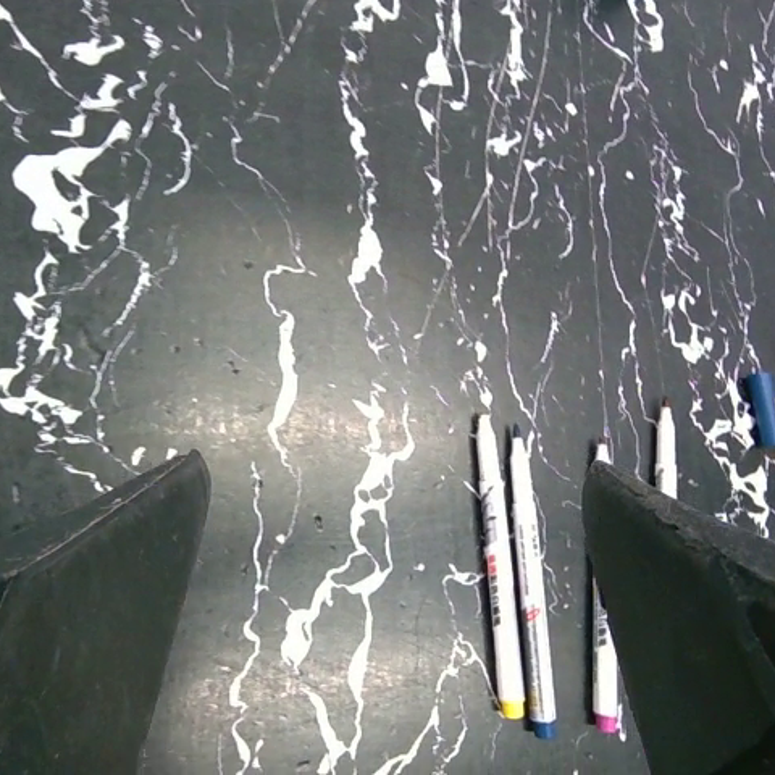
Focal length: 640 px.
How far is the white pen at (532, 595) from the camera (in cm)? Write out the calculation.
Real span ≈ 13.3 cm
Endpoints: (519, 428), (544, 739)
Span in pixels = √((544 - 519)² + (739 - 428)²) = 312 px
Distance = focal length · real span / span in pixels = 640 · 13.3 / 312 = 27.3 cm
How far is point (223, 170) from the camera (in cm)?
26.4
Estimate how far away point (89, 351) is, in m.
0.233
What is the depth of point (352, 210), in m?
0.283
